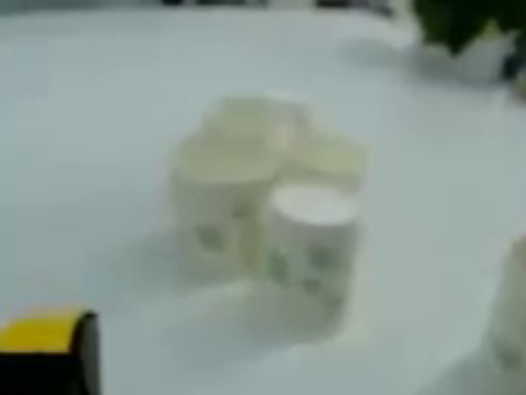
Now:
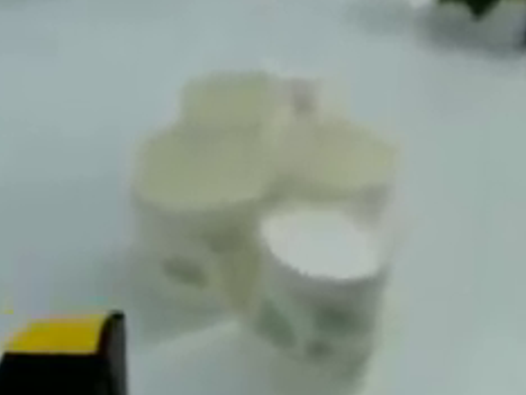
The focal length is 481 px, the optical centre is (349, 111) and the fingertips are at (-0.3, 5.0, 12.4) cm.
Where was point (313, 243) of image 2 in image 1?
[309, 206]
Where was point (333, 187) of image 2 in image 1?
[326, 171]
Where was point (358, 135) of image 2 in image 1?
[344, 141]
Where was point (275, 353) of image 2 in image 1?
[279, 291]
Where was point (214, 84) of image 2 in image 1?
[229, 104]
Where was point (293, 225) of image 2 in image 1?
[296, 193]
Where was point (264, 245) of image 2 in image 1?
[272, 209]
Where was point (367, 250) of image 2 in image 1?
[348, 211]
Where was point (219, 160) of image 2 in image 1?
[238, 154]
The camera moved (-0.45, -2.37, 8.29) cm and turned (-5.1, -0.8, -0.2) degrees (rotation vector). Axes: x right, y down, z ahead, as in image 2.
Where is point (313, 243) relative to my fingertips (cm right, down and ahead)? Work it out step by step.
Match in image 1: (309, 206)
Lens distortion: small
Corrected for the turn = (309, 206) rotated by (5.1, 0.8, 0.2) degrees = (316, 162)
Shift in y = 162 − 243 = -81 px
Pixels from centre = 162 − 111 = 51 px
Depth = (focal length × move down − pixels from centre × move ahead) / shift = (481 × (-2.37) − 51 × 8.29) / (-81) = (-1139.97 − 422.79) / (-81) = -1562.76 / (-81) = 19.3 cm
Right of the camera ≈ -1.5 cm
Down from the camera ≈ 5.5 cm
From the fingertips = (right, down, depth) − fingertips = (-1.5, 5.5, 19.3) − (-0.3, 5.0, 12.4) = (-1.2, 0.5, 6.9) cm
Would the fingertips close on that exact spot? no
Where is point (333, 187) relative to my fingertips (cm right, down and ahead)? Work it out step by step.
Match in image 1: (326, 171)
Lens distortion: small
Corrected for the turn = (326, 171) rotated by (5.1, 0.8, 0.2) degrees = (333, 128)
Shift in y = 128 − 187 = -59 px
Pixels from centre = 128 − 111 = 17 px
Depth = (focal length × move down − pixels from centre × move ahead) / shift = (481 × (-2.37) − 17 × 8.29) / (-59) = (-1139.97 − 140.93) / (-59) = -1280.9 / (-59) = 21.7 cm
Right of the camera = (x − centre x) × depth / focal length = (333 − 349) × 21.7 / 481 = -0.7 cm
Down from the camera = (y − centre y) × depth / focal length = (187 − 111) × 21.7 / 481 = 3.4 cm
From the fingertips = (right, down, depth) − fingertips = (-0.7, 3.4, 21.7) − (-0.3, 5.0, 12.4) = (-0.4, -1.6, 9.3) cm
Would the fingertips close on that exact spot? no
